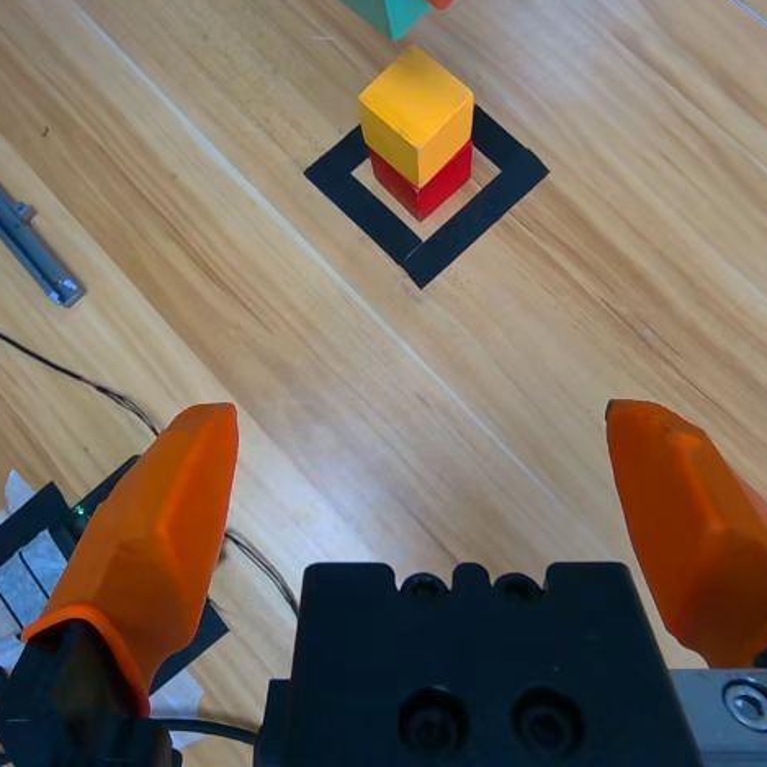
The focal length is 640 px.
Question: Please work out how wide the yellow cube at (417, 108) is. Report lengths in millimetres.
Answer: 52 mm

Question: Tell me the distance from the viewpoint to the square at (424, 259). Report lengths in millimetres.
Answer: 368 mm

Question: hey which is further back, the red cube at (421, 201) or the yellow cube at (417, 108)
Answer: The red cube

